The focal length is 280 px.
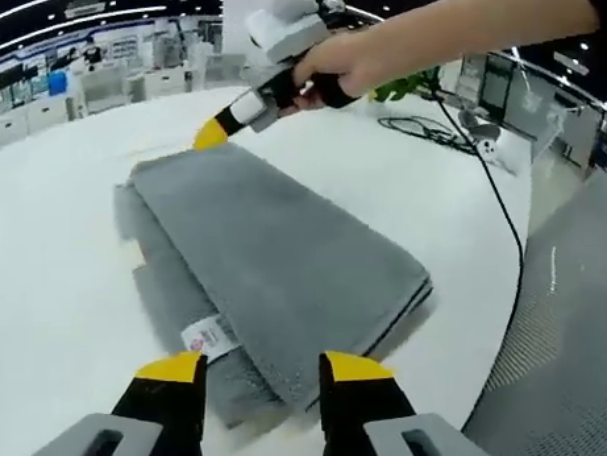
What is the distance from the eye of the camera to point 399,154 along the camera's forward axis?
1.701 ft

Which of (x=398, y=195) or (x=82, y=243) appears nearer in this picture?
(x=82, y=243)

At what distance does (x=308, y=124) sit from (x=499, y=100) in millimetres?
6213

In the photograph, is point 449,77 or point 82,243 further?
point 449,77

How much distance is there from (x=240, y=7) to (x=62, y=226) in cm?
398.6

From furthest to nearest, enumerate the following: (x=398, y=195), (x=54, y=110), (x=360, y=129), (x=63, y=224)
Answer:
(x=54, y=110), (x=360, y=129), (x=398, y=195), (x=63, y=224)

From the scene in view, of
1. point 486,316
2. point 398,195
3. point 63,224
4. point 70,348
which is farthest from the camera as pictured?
point 398,195

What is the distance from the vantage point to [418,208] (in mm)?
346

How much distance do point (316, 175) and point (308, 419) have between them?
0.32 meters

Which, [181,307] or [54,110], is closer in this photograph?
[181,307]

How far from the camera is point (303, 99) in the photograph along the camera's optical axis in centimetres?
25.8

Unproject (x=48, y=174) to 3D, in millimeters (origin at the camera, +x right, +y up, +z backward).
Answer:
(-469, 101, -347)

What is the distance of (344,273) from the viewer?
212mm

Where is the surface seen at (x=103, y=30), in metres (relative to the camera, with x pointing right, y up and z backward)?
(-4.039, 4.182, -3.566)

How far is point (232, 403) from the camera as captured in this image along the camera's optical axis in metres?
0.14

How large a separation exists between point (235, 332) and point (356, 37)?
250 mm

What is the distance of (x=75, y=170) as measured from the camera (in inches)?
14.21

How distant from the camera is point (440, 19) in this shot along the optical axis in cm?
16.4

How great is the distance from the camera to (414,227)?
310 millimetres

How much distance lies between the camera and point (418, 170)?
1.515 feet

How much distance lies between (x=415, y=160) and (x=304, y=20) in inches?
14.66

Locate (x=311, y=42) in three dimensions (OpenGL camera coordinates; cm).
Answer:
(1.2, 17.2, -21.9)

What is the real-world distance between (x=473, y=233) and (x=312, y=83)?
0.27 meters
